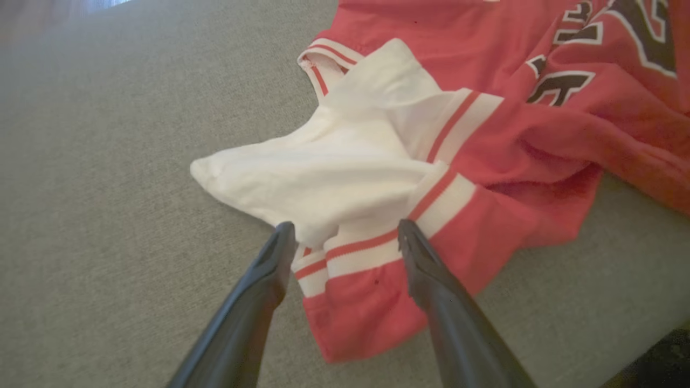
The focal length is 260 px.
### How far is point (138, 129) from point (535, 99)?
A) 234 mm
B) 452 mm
A)

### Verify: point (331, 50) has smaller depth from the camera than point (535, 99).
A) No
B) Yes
A)

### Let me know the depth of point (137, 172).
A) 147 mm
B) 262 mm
A)

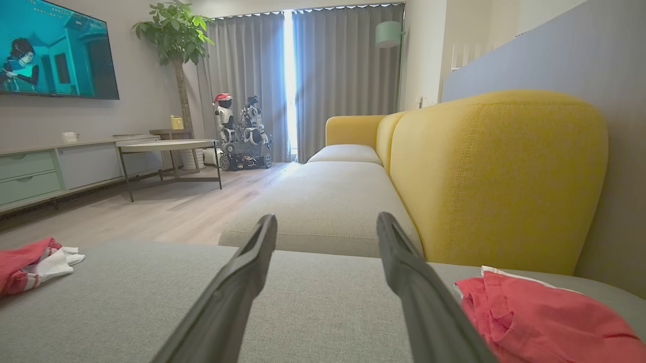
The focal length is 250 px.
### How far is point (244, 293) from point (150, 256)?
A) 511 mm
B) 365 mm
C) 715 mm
A)

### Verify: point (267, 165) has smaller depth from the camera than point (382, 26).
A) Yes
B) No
B)

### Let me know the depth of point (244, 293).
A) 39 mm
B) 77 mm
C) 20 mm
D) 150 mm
B)

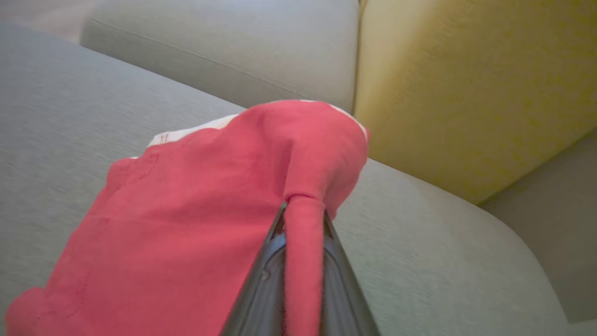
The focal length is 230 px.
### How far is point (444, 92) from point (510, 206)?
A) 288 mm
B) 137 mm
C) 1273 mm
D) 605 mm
A)

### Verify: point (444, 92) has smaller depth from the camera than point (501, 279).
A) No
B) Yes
A)

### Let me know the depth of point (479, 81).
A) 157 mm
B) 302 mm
B)

